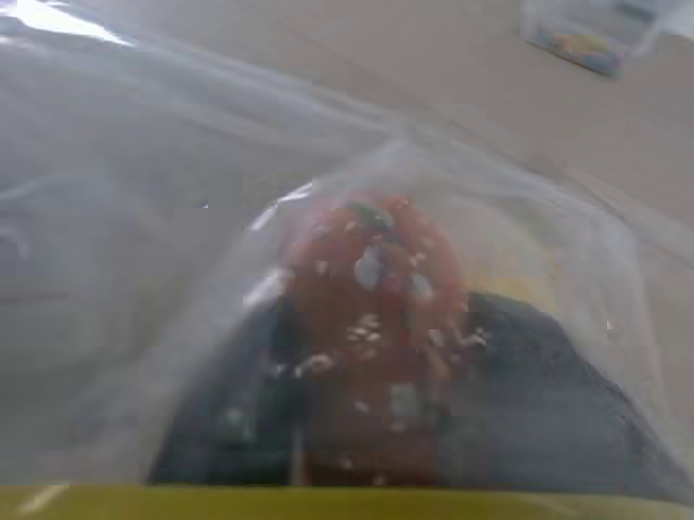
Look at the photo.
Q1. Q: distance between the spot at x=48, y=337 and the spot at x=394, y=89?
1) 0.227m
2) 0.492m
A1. 1

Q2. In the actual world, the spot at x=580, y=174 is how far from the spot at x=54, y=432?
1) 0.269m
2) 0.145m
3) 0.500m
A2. 1

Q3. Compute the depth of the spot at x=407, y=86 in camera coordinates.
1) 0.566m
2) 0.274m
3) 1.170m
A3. 2

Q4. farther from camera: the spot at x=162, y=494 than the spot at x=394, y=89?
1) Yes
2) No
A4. 2

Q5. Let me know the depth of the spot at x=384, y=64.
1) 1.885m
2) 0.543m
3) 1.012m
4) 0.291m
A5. 4

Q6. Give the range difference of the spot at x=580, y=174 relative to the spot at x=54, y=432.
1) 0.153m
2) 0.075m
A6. 2

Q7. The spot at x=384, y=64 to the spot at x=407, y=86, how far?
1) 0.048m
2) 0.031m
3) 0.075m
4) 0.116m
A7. 2

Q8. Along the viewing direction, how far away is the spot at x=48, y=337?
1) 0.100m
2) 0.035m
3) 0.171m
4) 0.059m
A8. 3

